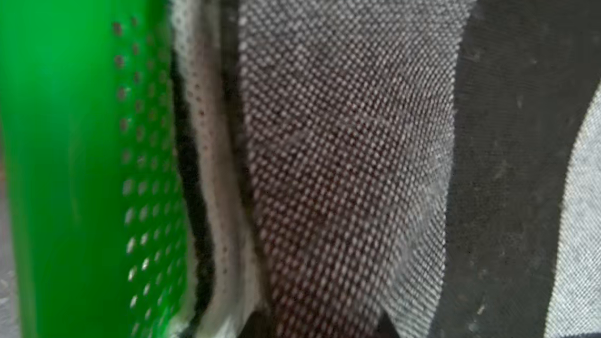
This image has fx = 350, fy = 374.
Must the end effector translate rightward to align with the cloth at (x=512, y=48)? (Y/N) Y.
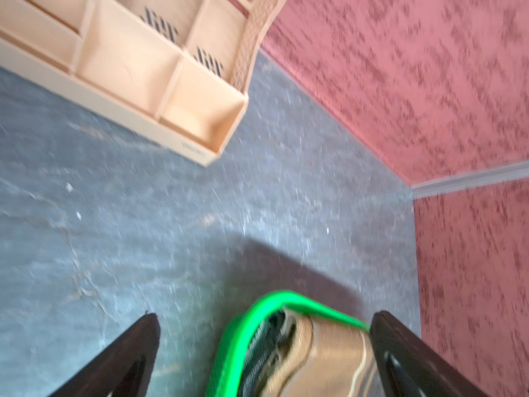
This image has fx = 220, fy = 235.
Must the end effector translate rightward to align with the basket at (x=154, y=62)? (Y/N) N.
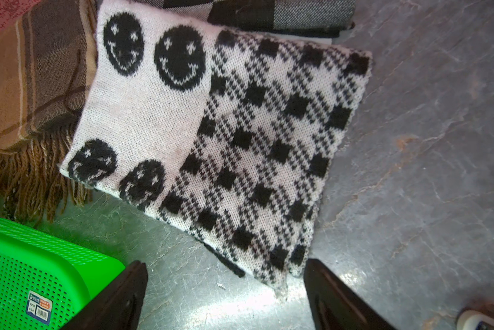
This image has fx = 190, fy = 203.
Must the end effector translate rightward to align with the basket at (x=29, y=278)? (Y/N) N.
